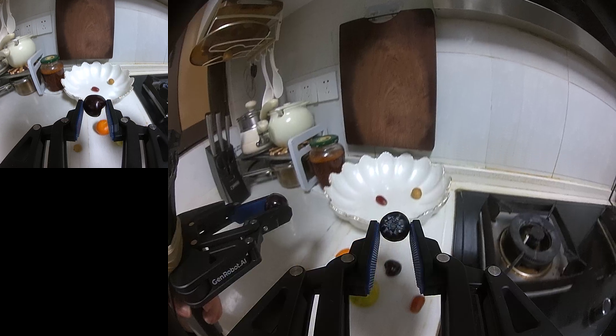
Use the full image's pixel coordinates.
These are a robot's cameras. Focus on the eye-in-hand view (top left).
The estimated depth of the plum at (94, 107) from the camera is 4.3 in.
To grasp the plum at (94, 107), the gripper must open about 1.0 in.
